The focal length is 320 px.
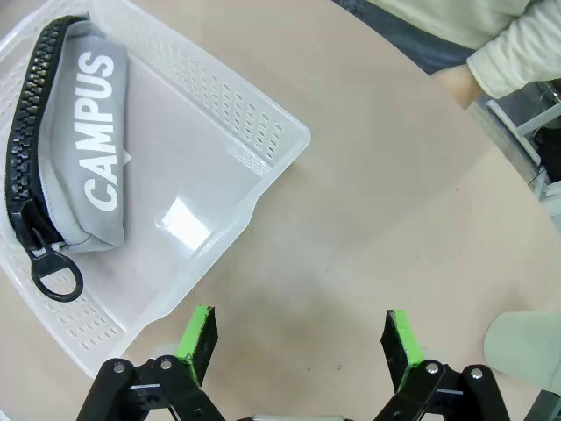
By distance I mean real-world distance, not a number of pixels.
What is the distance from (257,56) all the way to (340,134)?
11.5 cm

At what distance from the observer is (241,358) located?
24.1 centimetres

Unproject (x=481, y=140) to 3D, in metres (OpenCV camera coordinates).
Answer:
(0.231, -0.089, 0.305)

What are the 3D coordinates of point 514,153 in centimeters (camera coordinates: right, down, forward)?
(129.3, -35.8, 139.3)

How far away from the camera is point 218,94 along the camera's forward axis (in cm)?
22.3

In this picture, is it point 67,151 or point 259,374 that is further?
point 259,374

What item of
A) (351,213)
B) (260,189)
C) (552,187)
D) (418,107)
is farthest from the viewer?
(552,187)

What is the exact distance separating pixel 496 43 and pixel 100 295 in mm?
526

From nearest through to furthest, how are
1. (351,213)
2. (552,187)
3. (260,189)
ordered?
1. (260,189)
2. (351,213)
3. (552,187)

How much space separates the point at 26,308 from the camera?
0.22m

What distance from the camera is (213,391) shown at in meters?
0.23

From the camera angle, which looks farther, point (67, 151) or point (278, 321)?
point (278, 321)

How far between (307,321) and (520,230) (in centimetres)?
27.2

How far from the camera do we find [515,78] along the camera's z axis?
0.984ft

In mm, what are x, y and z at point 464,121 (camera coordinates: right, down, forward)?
(208, -110, 306)

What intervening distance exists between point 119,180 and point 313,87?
196 millimetres

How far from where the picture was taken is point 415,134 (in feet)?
0.96

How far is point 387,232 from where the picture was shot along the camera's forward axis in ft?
0.90

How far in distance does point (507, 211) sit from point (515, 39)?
8.54 inches

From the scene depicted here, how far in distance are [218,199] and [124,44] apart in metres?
0.19

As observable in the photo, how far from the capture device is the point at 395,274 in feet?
0.88

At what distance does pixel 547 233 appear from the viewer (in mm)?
304

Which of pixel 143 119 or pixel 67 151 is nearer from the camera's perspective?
pixel 67 151
